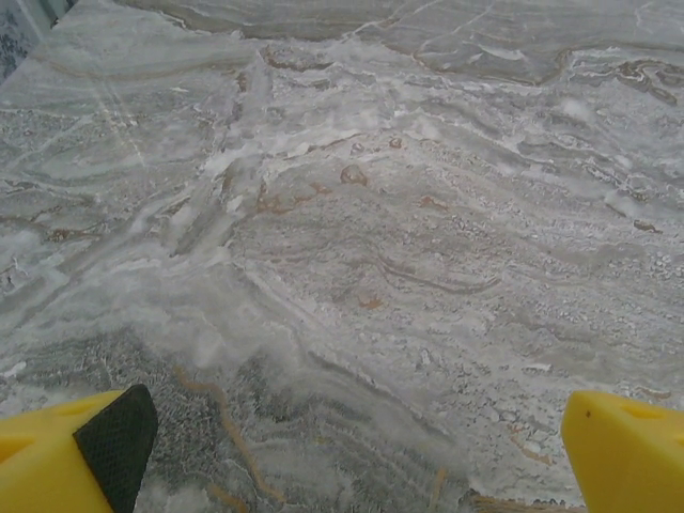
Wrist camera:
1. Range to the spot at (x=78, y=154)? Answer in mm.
Estimated at 234 mm.
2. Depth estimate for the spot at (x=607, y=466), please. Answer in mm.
That's 77 mm.
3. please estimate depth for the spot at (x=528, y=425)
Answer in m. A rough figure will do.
Its depth is about 0.14 m.
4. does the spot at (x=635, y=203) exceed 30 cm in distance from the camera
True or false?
false
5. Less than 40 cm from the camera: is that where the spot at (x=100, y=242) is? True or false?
true
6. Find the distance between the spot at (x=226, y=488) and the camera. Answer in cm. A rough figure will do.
The camera is 13 cm from the spot at (x=226, y=488).
